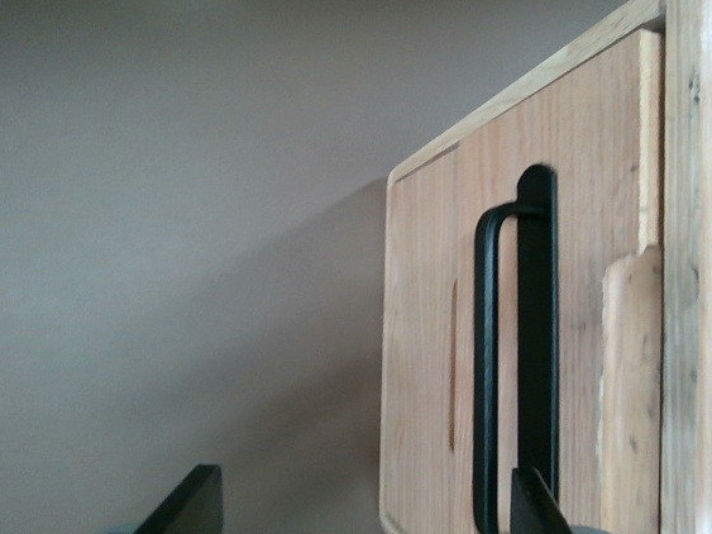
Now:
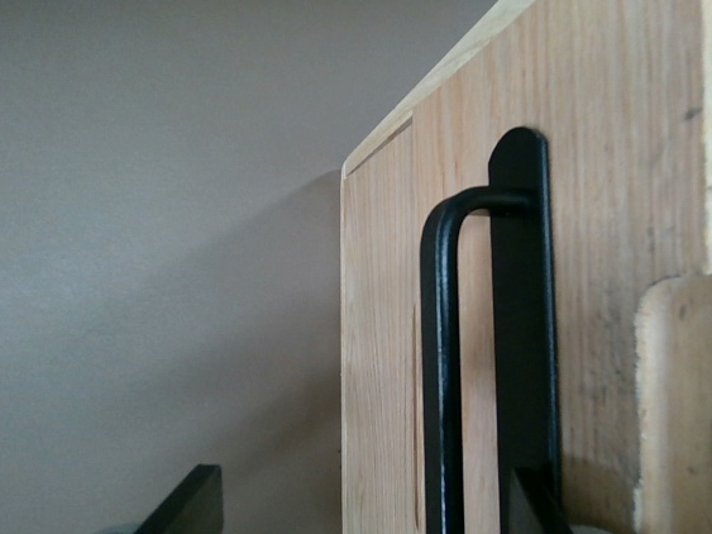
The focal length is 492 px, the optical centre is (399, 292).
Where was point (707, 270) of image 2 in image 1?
[639, 252]
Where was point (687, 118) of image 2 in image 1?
[631, 170]
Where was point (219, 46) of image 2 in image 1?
[294, 76]
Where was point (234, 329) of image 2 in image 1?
[299, 304]
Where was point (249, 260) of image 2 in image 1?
[313, 249]
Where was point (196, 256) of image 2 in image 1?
[272, 244]
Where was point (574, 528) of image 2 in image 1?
on the gripper
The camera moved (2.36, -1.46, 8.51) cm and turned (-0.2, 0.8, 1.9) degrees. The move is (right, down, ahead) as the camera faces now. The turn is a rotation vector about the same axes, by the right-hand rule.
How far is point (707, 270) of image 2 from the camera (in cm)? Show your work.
Same point in image 1: (639, 252)
Lens distortion: small
With the camera's turn undone = (639, 252) rotated by (0.2, -0.8, -1.9) degrees = (629, 243)
Parallax in x = 629 - 707 = -78 px
Pixels from centre = 629 - 399 = 230 px
Depth = (focal length * move right - pixels from centre * move ahead) / parallax = (492 * 2.36 - 230 * 8.51) / (-78) = (1161.12 - 1957.3) / (-78) = -796.18 / (-78) = 10.2 cm
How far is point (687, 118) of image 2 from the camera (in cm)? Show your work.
Same point in image 1: (631, 170)
Lens distortion: small
With the camera's turn undone = (631, 170) rotated by (0.2, -0.8, -1.9) degrees = (619, 161)
Parallax in x = 619 - 687 = -68 px
Pixels from centre = 619 - 399 = 220 px
Depth = (focal length * move right - pixels from centre * move ahead) / parallax = (492 * 2.36 - 220 * 8.51) / (-68) = (1161.12 - 1872.2) / (-68) = -711.08 / (-68) = 10.5 cm
